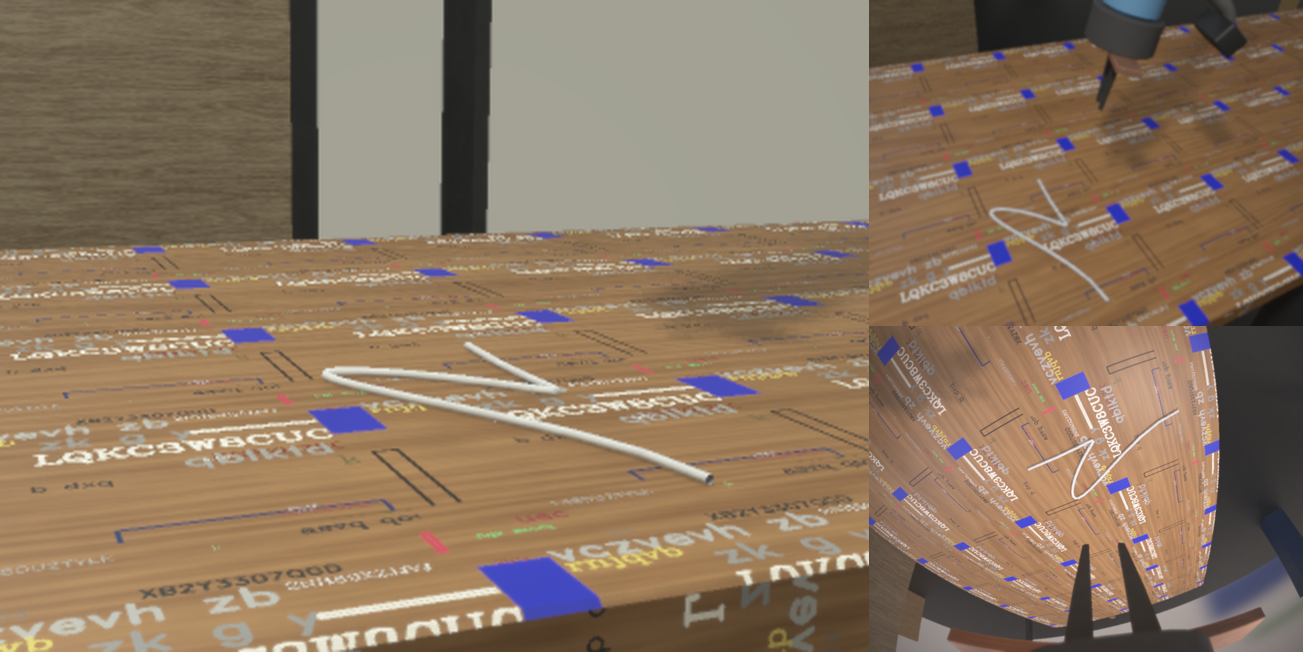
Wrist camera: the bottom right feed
> How far away from the viewer does the spot at (1073, 569) sit (inches)? Tell me briefly.
Approximately 18.1 inches.
> Quick one: depth of the spot at (1119, 354) (inches)? Tell me briefly.
Looks like 7.5 inches.
> Can you tell if the spot at (1185, 438) is more than 6.6 inches away from the camera? Answer yes or no.
Yes
> Of the spot at (1277, 478) and the spot at (1208, 416), which sits deeper in the scene? Answer in a sentence.
That's the spot at (1277, 478).
